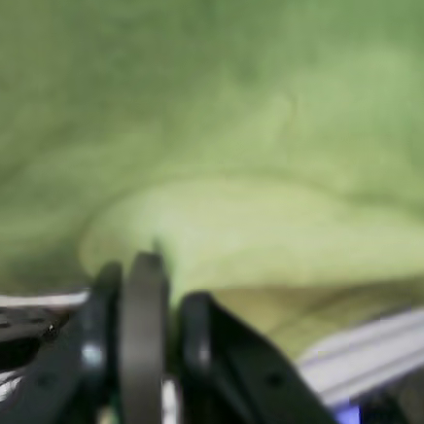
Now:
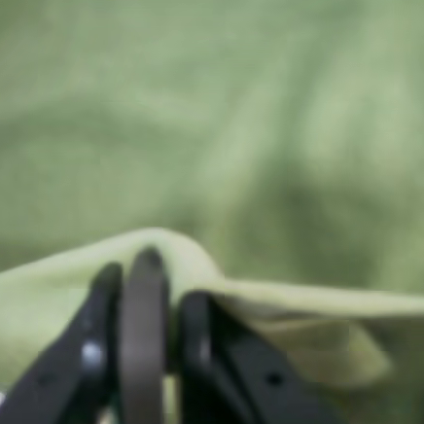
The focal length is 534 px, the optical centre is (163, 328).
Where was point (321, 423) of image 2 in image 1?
on the gripper
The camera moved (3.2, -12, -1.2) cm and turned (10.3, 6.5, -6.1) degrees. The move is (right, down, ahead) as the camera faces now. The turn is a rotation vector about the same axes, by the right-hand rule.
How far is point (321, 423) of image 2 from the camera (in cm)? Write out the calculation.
Same point in image 1: it moves with the camera, so can't triangulate
Depth by eye: about 7.3 cm
